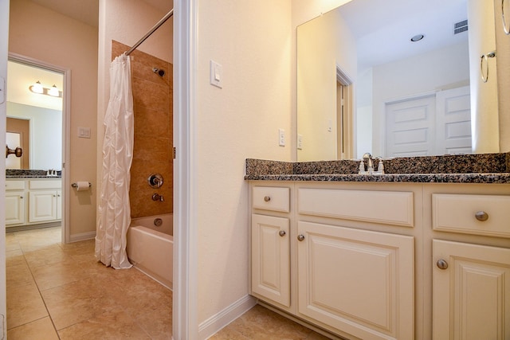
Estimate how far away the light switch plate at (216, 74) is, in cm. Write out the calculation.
Edge pixels: (216, 62), (216, 86)
Actual size: about 12.9 cm
Size in pixels = 86 - 62 = 24 px
Focal length: about 230 px
Distance from the camera = focal length * actual size / size in pixels = 230 * 12.9 / 24 = 123.6 cm
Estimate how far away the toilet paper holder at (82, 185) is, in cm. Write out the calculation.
Edge pixels: (71, 186), (91, 185)
Actual size: about 24.5 cm
Size in pixels = sqrt((91 - 71)^2 + (186 - 185)^2) = 20 px
Distance from the camera = focal length * actual size / size in pixels = 230 * 24.5 / 20 = 281.8 cm
